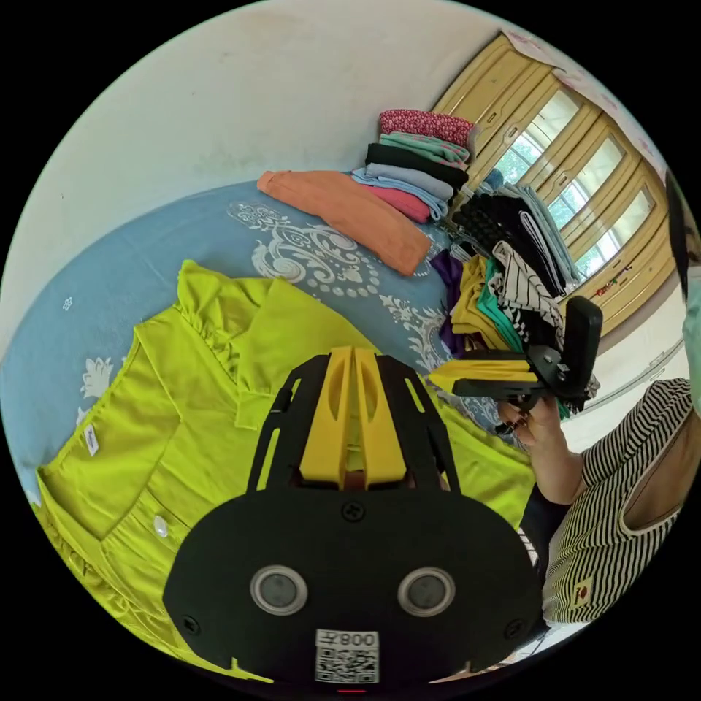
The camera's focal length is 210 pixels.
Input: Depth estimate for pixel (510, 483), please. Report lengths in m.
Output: Approx. 0.331 m.
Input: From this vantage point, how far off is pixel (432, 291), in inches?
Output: Approx. 21.5 in.
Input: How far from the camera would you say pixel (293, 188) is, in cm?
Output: Approx. 45.1 cm.
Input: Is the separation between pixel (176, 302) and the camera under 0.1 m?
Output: No.
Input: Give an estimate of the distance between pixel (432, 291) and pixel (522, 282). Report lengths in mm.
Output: Approx. 248 mm.
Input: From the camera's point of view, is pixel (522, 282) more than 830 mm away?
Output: No.
